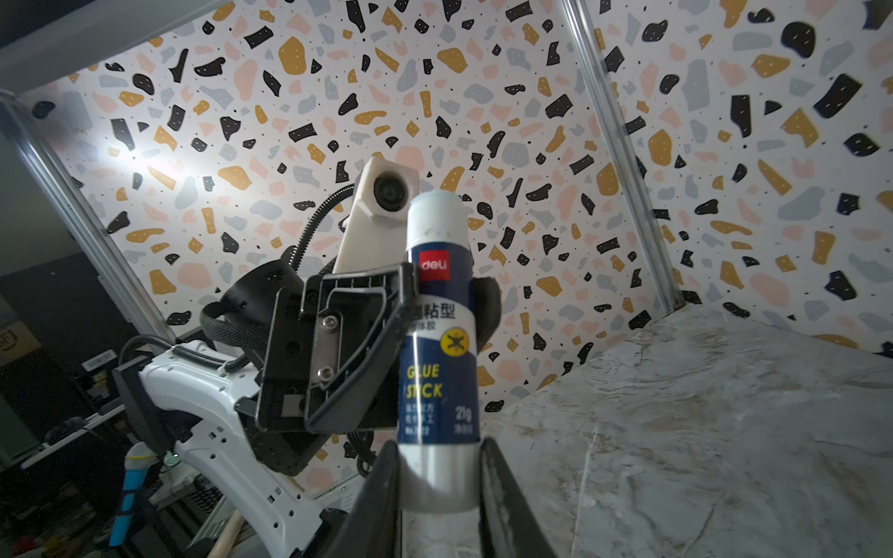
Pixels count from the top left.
The width of the blue-and-white glue stick at pixel (438,435) is 0.023 metres.
